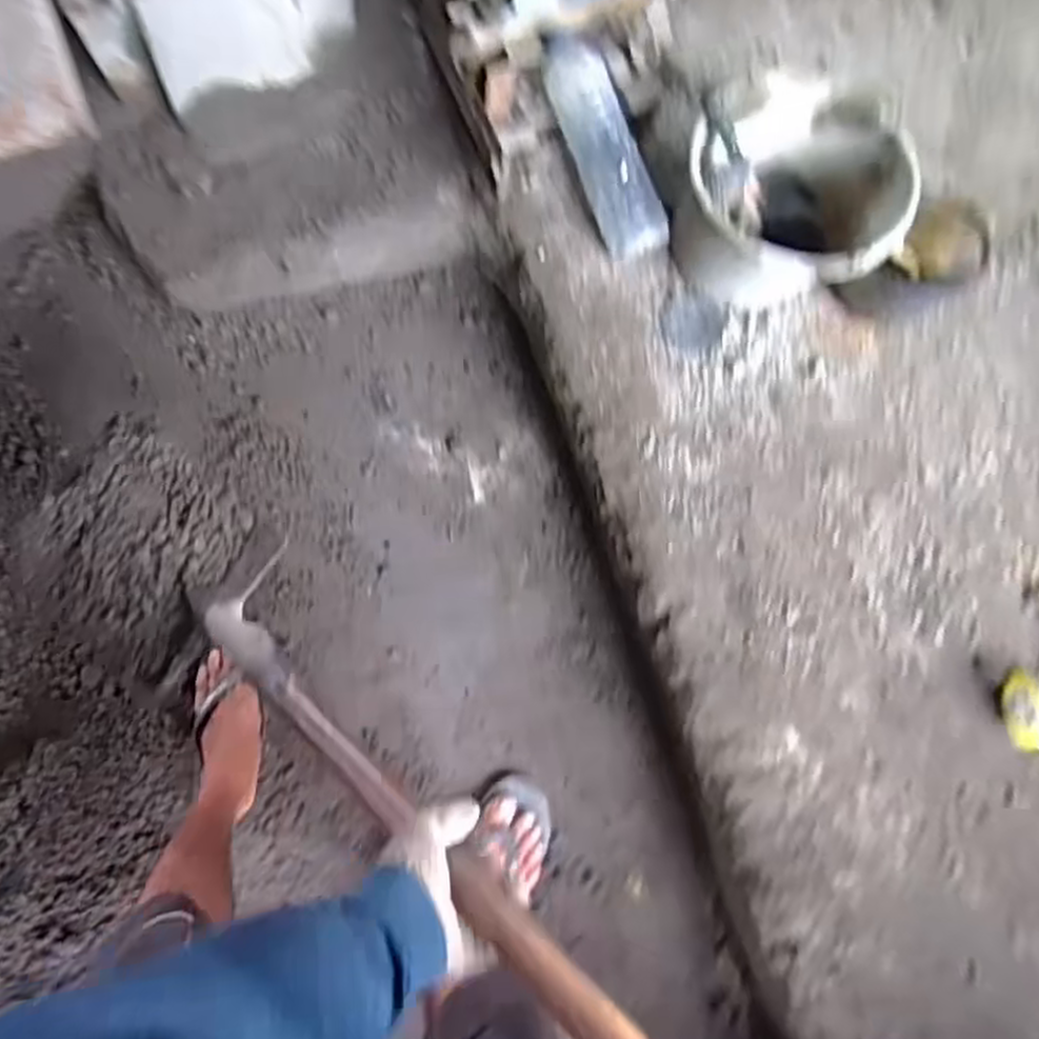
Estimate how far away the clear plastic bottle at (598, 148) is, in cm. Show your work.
Opposite edges: (558, 36), (645, 256)
Physical size ≈ 31.8 cm
Size in pixels = √((645 − 558)² + (256 − 36)²) = 237 px
Focal length ≈ 790 px
Depth = focal length × physical size ÷ size in pixels = 790 × 31.8 ÷ 237 = 106.0 cm
